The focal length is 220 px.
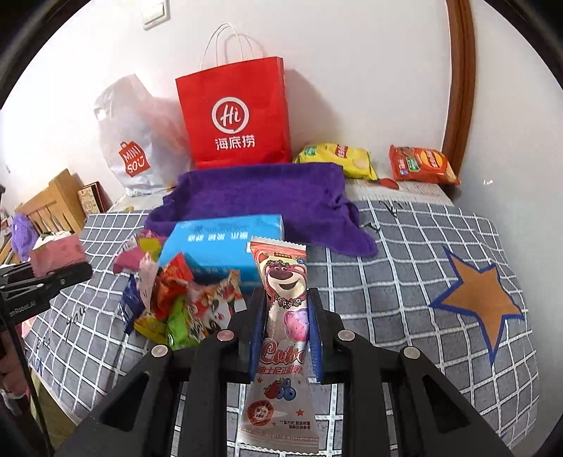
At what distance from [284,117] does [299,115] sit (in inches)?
4.15

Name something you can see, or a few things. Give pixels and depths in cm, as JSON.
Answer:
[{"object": "blue tissue pack", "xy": [225, 242], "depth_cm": 24.3}, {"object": "long bear-print snack stick", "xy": [282, 316], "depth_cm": 10.4}]

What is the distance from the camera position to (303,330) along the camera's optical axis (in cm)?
10.0

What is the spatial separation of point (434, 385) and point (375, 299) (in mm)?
197

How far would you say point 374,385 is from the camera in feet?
0.165

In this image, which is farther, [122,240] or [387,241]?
[122,240]

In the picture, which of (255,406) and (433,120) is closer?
(255,406)

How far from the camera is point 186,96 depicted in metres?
0.358

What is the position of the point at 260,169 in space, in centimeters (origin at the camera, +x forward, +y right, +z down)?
(45.3, -5.6, -15.0)

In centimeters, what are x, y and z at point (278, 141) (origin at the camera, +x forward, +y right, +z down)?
(42.3, -1.6, -20.4)

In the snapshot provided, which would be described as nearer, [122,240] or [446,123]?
[122,240]

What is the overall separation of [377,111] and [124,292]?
636 millimetres

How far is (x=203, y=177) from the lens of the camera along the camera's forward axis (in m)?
0.461

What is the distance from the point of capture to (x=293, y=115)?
0.481m

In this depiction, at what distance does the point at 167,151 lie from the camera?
0.432 meters

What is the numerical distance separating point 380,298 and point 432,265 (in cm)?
10.4

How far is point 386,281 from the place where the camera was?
0.809 feet

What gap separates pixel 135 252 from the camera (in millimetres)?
232
